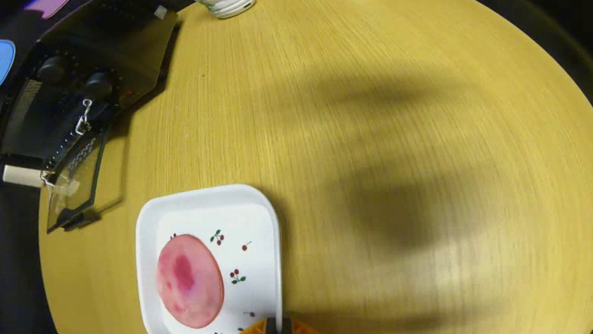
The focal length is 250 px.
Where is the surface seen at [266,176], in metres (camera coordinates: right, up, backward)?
(-0.022, -0.007, -0.182)

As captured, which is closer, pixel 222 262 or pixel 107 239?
pixel 222 262

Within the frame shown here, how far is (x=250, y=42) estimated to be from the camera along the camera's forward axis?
23.8 centimetres

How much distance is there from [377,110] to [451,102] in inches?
2.17

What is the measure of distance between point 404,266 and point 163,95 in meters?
0.314

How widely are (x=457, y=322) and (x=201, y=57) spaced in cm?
37.1

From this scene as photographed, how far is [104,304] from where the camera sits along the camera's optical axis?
0.223 m

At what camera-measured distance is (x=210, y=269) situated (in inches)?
6.44

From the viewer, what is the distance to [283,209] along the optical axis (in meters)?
0.170

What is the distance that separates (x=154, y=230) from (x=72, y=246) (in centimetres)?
28.9

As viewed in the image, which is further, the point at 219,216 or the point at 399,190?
the point at 219,216

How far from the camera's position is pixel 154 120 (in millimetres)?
261

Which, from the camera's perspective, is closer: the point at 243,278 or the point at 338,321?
the point at 338,321

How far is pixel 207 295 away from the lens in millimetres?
157

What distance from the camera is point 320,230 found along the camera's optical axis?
15.6 centimetres

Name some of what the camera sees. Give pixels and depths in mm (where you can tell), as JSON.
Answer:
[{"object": "wooden table", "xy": [399, 127], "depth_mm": 156}, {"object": "white square plate", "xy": [253, 241], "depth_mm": 161}, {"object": "black toaster oven", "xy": [107, 33]}]

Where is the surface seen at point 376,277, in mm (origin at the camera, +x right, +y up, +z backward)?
(50, -74, -133)

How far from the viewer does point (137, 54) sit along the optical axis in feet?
0.716
